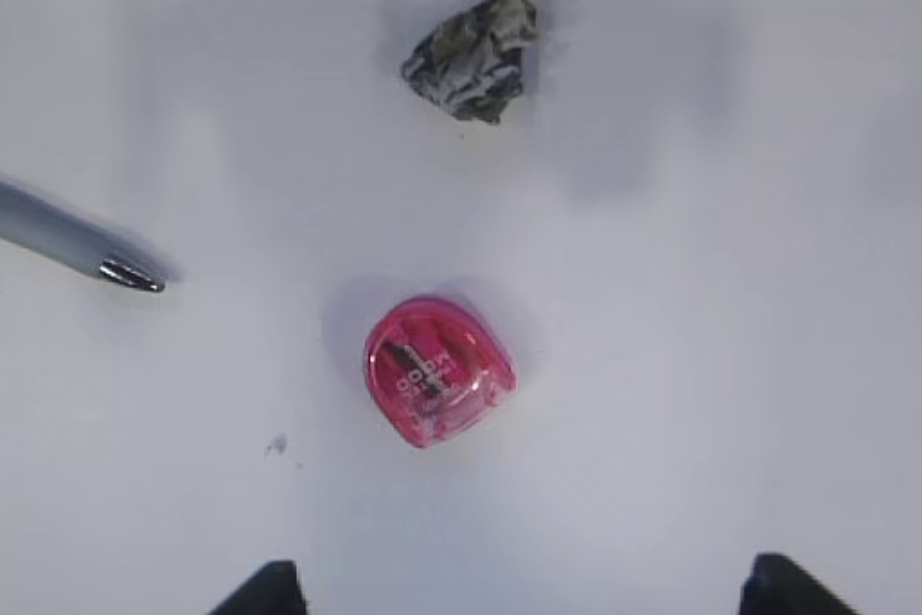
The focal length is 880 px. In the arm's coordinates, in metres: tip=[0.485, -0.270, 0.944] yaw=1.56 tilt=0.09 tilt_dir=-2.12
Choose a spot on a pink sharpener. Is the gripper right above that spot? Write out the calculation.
Pink sharpener: pixel (439, 373)
Going straight down, the gripper lands at: (543, 297)
Gap right in the image ≈ -0.029 m
Gap up in the image ≈ -0.018 m
Image right, in the arm's axes = (cos(yaw), sin(yaw)) = (cos(1.56), sin(1.56)) = (0.011, 1.000)
Image up, in the arm's axes = (-sin(yaw), cos(yaw)) = (-1.000, 0.011)
Move = gap right * image right + gap up * image up = -0.029 * (0.011, 1.000) + (-0.018) * (-1.000, 0.011) = (0.018, -0.029) m
Goal = tip + move = (0.485, -0.270) + (0.018, -0.029) = (0.503, -0.299) m
Length of the move = sqrt(0.018^2 + (-0.029)^2) = 0.034 m
Lined up (within 0.02 m)? 0.034 >= 0.02, so no
